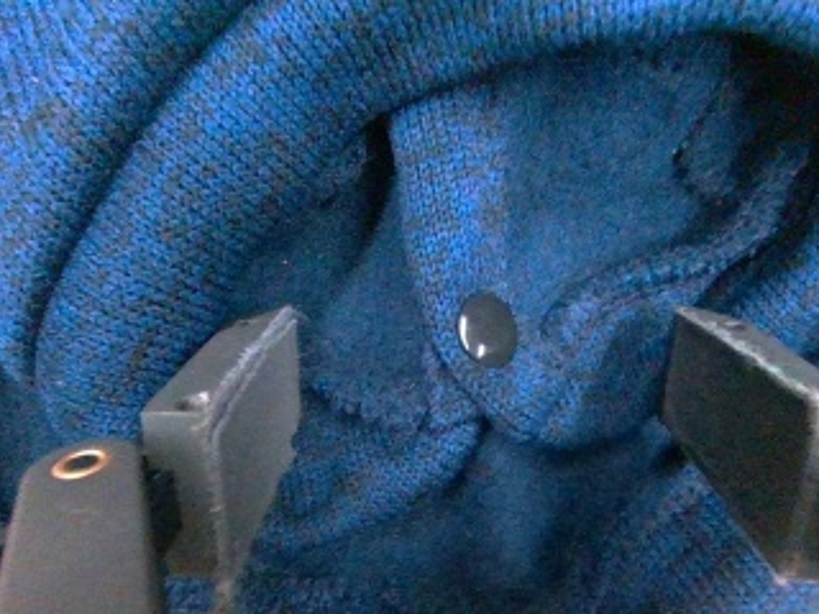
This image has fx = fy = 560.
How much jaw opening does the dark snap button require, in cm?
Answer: 1.1 cm
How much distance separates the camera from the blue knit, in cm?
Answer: 11.2 cm
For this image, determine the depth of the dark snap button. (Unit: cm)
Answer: 10.5 cm
